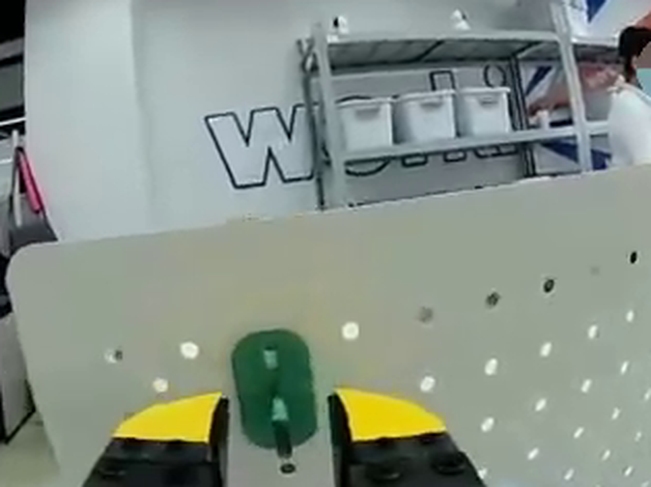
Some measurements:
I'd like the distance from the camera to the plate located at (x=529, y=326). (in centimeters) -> Looks like 15.1cm.
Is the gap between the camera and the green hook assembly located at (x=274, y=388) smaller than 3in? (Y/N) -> N
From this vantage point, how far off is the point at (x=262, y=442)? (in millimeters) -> Close to 139mm.
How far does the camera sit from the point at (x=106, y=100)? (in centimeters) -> I'd estimate 208.1cm.
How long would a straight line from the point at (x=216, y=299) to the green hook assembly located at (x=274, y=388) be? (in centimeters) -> About 3.4cm.
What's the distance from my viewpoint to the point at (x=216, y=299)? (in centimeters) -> Maybe 13.2cm.
